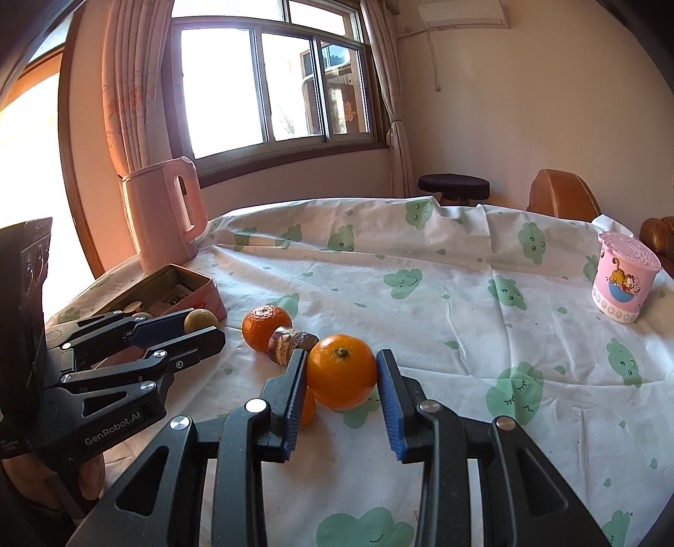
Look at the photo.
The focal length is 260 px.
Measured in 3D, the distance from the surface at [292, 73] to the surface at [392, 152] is 113.7 centimetres.
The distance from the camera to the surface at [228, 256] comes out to 41.5 centimetres.
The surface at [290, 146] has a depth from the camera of 145.2 centimetres.
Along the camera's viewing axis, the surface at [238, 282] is 34.6 centimetres out.
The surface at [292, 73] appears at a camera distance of 128.9 centimetres.
